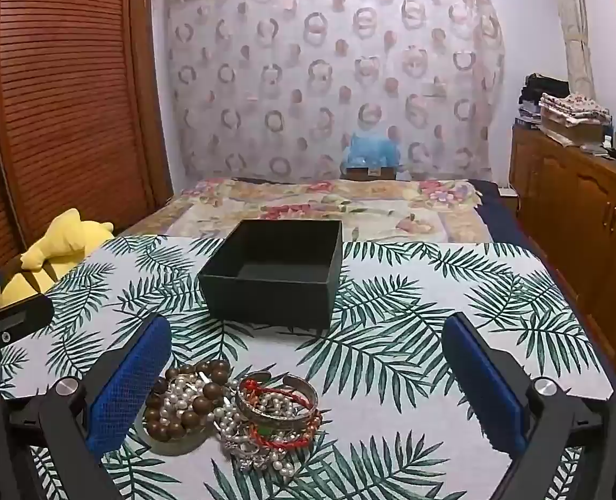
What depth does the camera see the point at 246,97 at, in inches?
Maybe 80.8 inches.
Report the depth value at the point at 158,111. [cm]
Estimated at 214.7 centimeters.
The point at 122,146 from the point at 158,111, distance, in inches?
approx 46.1 inches
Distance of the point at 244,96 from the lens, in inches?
Roughly 80.7 inches.
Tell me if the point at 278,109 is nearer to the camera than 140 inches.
yes
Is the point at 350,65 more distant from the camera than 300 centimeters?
no
